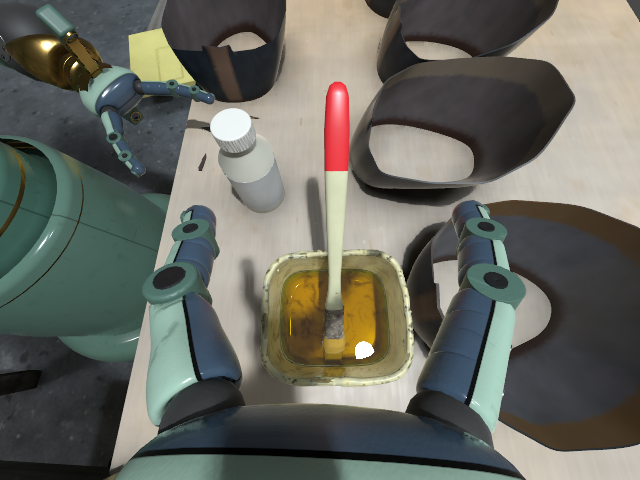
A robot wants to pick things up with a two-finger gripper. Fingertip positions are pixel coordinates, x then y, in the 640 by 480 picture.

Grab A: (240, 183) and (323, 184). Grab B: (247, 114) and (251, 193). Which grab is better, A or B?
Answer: B

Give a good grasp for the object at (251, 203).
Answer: [[210, 169], [279, 140]]

